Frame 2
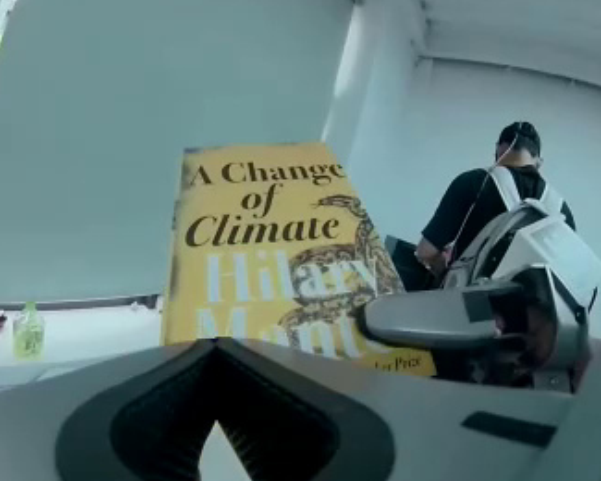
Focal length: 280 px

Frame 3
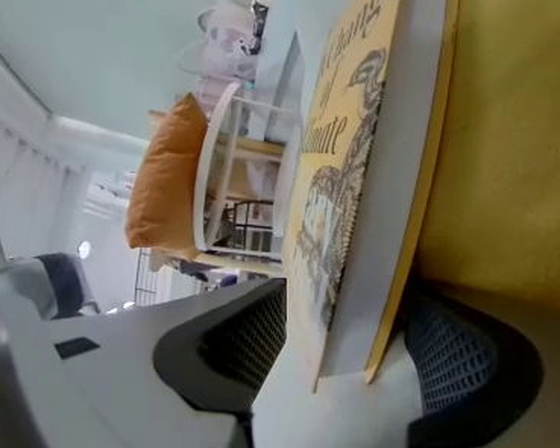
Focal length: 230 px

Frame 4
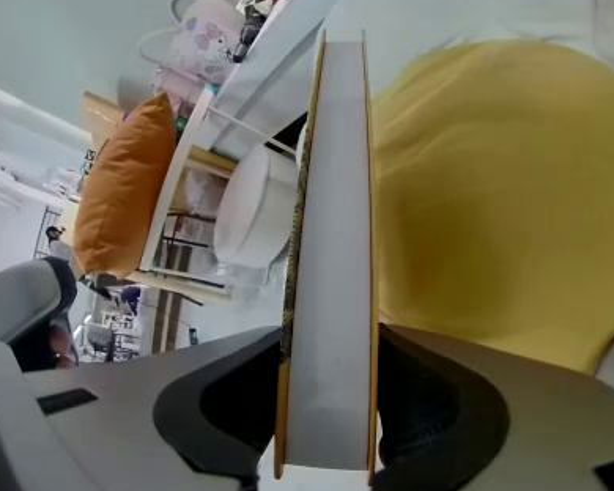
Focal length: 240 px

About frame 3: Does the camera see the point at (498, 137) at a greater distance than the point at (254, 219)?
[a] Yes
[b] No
b
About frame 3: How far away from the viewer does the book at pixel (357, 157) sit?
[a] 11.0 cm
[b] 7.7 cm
b
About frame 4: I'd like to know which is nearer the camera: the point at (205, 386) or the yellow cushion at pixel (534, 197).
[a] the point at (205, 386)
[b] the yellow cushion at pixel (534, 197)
a
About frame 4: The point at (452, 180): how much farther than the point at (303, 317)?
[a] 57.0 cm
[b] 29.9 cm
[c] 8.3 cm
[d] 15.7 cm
c
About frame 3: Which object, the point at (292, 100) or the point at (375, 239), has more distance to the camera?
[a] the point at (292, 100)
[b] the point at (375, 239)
a
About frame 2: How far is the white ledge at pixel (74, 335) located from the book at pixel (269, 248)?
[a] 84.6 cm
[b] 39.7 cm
a
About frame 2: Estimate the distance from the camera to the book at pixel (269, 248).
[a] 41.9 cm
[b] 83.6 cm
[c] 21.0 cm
c
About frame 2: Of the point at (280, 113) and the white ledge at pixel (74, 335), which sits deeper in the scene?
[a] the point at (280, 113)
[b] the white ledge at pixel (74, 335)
a
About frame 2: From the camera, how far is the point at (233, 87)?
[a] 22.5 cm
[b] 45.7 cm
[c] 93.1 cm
c
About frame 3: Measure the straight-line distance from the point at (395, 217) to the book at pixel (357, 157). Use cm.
2.6 cm.
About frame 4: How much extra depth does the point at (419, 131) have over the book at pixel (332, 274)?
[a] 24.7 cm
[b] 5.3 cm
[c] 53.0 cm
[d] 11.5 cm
d
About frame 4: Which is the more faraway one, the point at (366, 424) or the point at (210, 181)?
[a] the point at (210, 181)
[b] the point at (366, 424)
a
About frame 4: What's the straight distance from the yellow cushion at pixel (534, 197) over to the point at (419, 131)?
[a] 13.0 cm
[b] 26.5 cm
a
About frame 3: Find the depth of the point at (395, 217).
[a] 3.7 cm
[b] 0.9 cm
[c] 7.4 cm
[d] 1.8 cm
c
